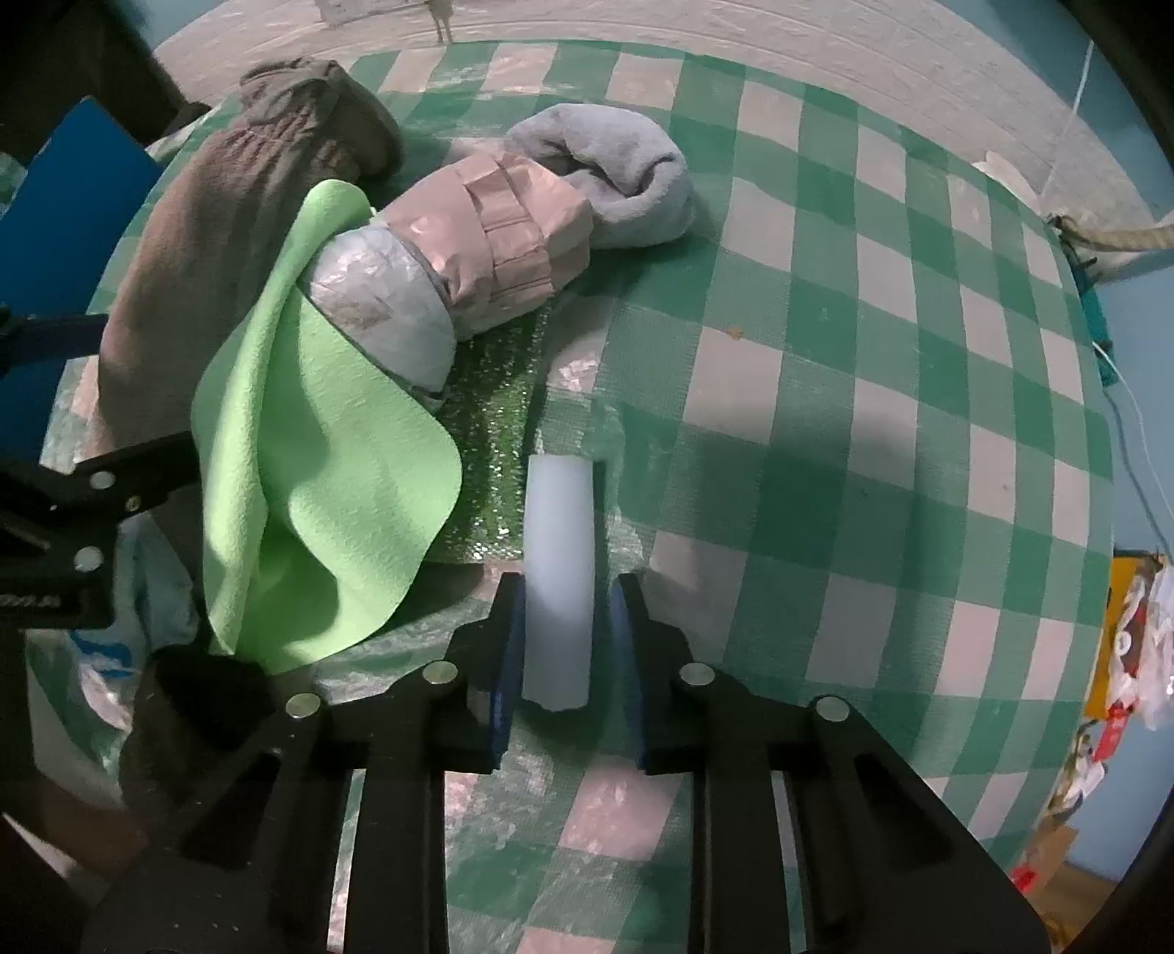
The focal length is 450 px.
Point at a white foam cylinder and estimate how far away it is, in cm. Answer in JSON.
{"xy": [559, 557], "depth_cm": 11.8}
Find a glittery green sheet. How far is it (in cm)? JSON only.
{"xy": [493, 439], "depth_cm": 12.9}
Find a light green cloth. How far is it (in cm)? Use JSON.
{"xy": [323, 470], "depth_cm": 9.5}
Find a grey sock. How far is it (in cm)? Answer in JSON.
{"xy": [618, 175], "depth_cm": 10.7}
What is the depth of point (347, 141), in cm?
11.7
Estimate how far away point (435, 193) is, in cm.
9.5
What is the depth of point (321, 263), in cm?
8.4
